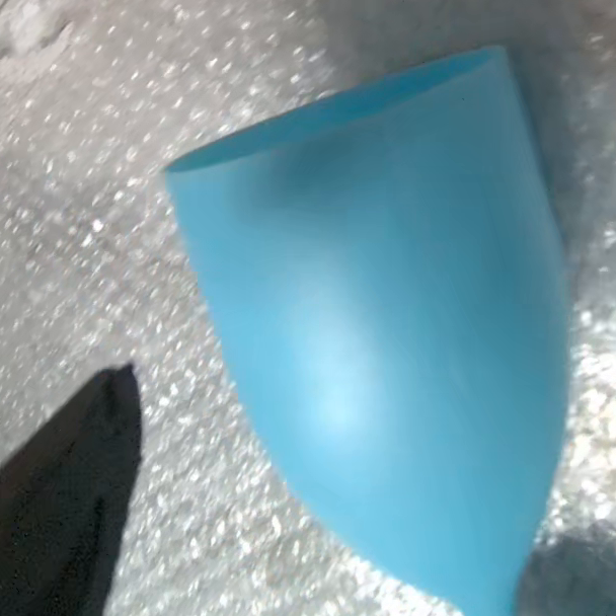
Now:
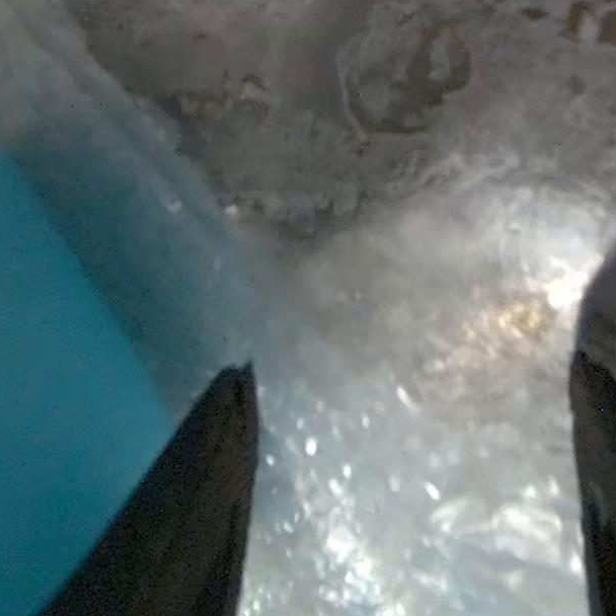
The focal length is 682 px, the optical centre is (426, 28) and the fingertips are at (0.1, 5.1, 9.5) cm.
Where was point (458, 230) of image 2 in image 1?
out of view
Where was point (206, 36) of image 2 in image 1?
[604, 15]
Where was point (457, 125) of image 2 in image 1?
out of view
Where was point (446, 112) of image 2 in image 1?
out of view
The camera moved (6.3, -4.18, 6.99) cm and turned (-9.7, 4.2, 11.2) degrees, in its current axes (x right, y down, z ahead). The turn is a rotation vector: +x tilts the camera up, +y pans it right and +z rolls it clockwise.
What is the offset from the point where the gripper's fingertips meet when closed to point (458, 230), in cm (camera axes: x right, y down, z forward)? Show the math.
In image 1: out of view, so can't triangulate
Estimated depth: about 10.1 cm
Right of the camera: about 0.5 cm
Down from the camera: about 2.8 cm
From the fingertips = (right, down, depth) - fingertips = (0.5, 2.8, 10.1) - (0.1, 5.1, 9.5) = (0.4, -2.3, 0.6) cm
Is that point where the fingertips would close? no
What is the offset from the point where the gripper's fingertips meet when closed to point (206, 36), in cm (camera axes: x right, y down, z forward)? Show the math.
In image 1: (604, 15)
Lens distortion: small
With the camera's turn undone = (604, 15) rotated by (9.7, -4.2, -11.2) degrees = (538, -130)
Parallax in x = 538 - 206 = 332 px
Pixels from centre = 538 - 426 = 112 px
Depth = (focal length * move right - pixels from centre * move ahead) / parallax = (682 * 6.3 - 112 * 6.99) / 332 = (4296.6 - 782.88) / 332 = 3513.72 / 332 = 10.6 cm
Right of the camera = (x - centre x) * depth / focal length = (206 - 426) * 10.6 / 682 = -3.4 cm
Down from the camera = (y - centre y) * depth / focal length = (36 - 28) * 10.6 / 682 = 0.1 cm
From the fingertips = (right, down, depth) - fingertips = (-3.4, 0.1, 10.6) - (0.1, 5.1, 9.5) = (-3.5, -5.0, 1.1) cm
Is that point where the fingertips would close? no
